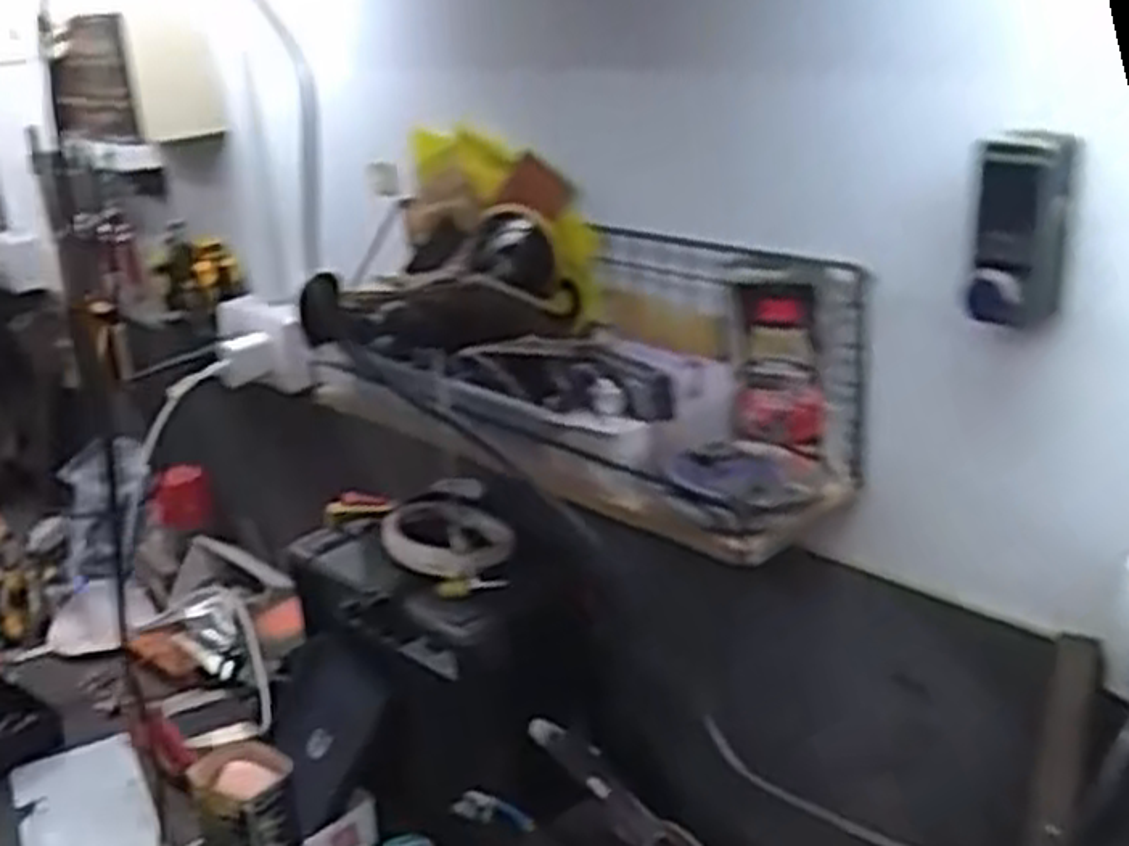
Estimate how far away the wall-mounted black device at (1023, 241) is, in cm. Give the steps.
Edge pixels: (1032, 130), (1006, 327)
Physical size ≈ 10.0 cm
Size in the image = sqrt((1032 - 1006)^2 + (327 - 130)^2) = 199 px
Focal length ≈ 1170 px
Distance = focal length * physical size / size in the image = 1170 * 10.0 / 199 = 58.8 cm
